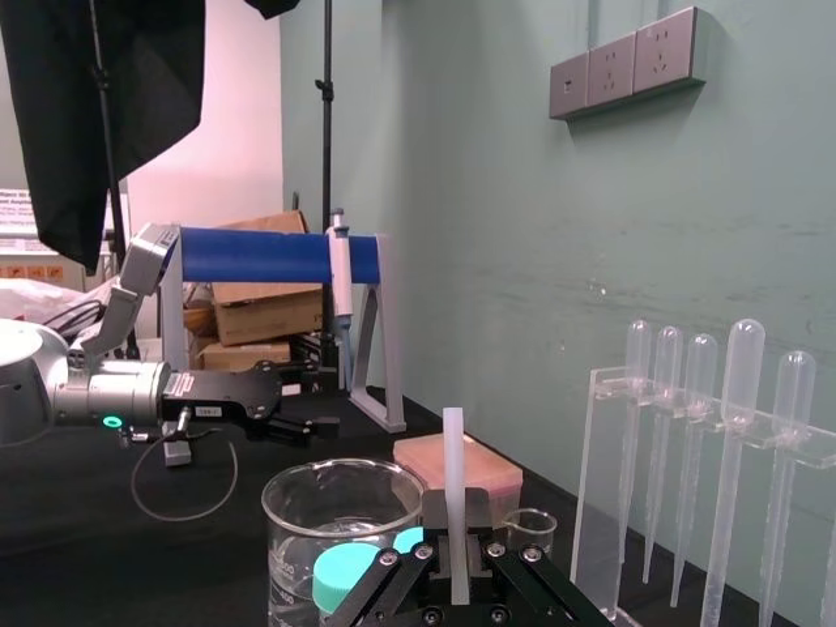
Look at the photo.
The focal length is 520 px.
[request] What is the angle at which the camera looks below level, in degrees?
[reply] 8
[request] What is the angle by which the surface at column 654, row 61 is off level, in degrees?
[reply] 89
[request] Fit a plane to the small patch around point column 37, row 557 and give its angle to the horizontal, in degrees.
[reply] 0
